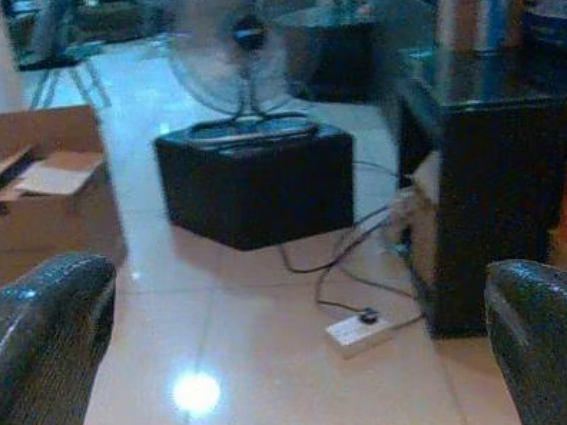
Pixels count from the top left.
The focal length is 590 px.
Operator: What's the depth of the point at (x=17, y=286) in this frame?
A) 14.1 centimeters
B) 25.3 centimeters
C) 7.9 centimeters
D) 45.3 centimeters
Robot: C
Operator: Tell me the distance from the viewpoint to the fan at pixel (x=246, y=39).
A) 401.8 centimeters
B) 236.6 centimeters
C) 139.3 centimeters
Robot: C
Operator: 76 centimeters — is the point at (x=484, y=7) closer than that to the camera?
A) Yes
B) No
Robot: B
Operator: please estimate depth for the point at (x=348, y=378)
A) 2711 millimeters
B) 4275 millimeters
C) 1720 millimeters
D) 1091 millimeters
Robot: D
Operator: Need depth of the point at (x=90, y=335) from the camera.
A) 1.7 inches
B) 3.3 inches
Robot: B
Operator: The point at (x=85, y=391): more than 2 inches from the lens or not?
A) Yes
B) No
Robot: A
